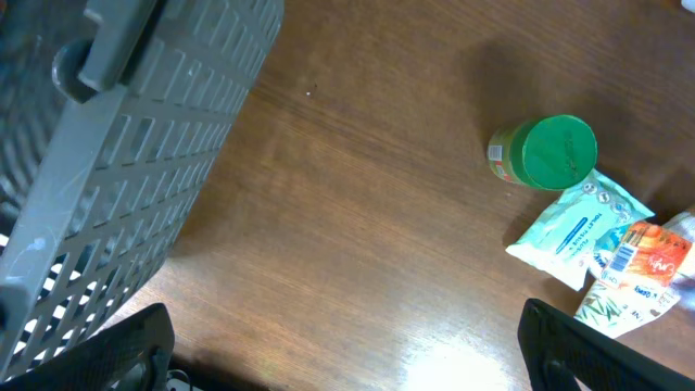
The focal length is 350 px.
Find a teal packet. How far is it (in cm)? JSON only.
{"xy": [594, 207], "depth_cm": 34.6}
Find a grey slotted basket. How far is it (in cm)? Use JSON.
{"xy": [138, 139], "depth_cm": 17.5}
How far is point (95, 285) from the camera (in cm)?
22.7
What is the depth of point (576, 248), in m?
0.358
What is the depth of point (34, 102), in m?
0.347
